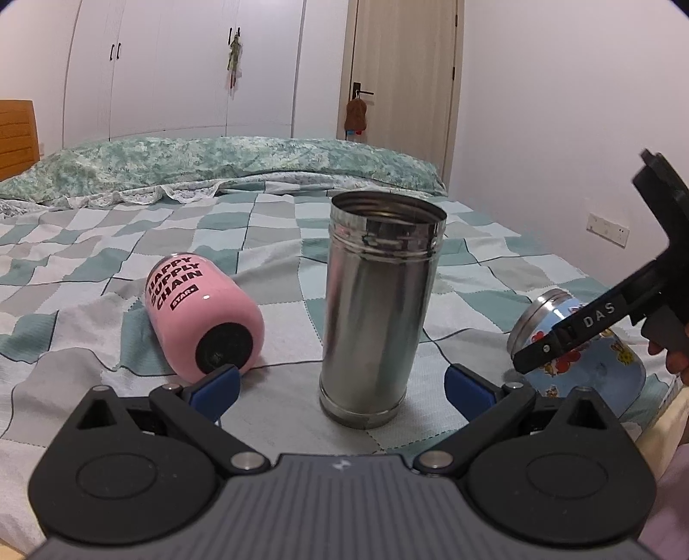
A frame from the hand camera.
Question: How much is the distance from pixel (541, 220) to pixel (584, 93)?
A) 46 in B) 68 in C) 20 in D) 31 in
Answer: D

Question: Of pixel (323, 505) and pixel (108, 253), which is a longer way from the camera?
A) pixel (108, 253) B) pixel (323, 505)
Answer: A

Question: Along the viewing direction, how far away is pixel (580, 259)?
A) 16 in B) 9 in C) 28 in D) 51 in
Answer: D

Question: How far from the camera would you say pixel (305, 226) is?
A) 25 in B) 107 in C) 51 in D) 223 in
Answer: A

Question: camera to pixel (198, 312) distance pls
A) 8 in B) 5 in C) 4 in D) 11 in
Answer: A

Question: How far is pixel (108, 253) away from pixel (305, 226)?
A) 6 in B) 15 in C) 10 in
Answer: B

Question: Please tell me the depth of pixel (584, 93) as seen from the camera.
A) 41 in B) 61 in
Answer: A

Question: what is distance of pixel (541, 220) to the camera
A) 33 in B) 60 in
Answer: B

